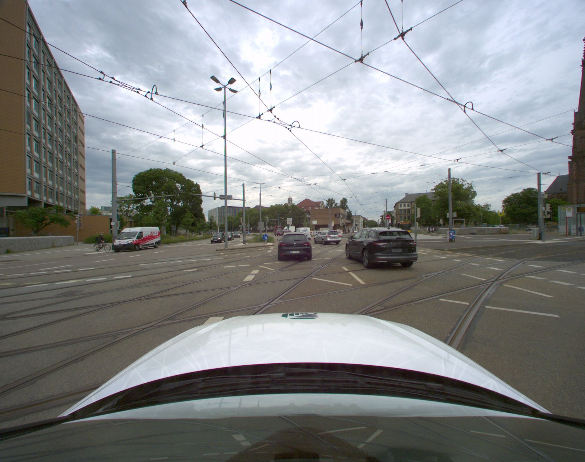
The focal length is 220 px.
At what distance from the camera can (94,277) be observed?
7.78 metres

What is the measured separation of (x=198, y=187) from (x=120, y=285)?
6240cm

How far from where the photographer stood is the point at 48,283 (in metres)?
6.87

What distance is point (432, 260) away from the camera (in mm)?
10092

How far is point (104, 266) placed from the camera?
10.5m

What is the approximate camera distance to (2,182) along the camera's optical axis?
32.4m

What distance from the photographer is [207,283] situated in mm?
6488

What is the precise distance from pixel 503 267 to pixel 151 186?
7227 cm

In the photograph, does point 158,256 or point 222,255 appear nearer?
point 222,255

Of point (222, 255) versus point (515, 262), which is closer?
point (515, 262)

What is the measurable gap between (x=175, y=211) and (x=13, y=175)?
27.4 metres

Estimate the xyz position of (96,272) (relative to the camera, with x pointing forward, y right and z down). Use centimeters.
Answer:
(884, -806, 170)

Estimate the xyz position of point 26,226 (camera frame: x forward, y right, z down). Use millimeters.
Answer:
(32114, -39708, -422)

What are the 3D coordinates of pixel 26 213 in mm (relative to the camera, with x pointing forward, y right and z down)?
(32640, -40319, -2340)

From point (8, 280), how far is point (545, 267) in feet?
62.3

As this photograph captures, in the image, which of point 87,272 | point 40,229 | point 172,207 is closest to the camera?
point 87,272

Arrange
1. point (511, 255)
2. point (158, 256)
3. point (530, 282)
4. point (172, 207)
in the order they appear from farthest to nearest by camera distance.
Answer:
point (172, 207), point (158, 256), point (511, 255), point (530, 282)

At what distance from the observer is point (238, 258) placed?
1228cm

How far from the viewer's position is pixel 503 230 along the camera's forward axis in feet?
132

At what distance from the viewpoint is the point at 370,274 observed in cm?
724

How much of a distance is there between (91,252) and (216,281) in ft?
77.6

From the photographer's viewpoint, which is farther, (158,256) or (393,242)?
(158,256)

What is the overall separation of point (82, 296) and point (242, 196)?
21781 millimetres
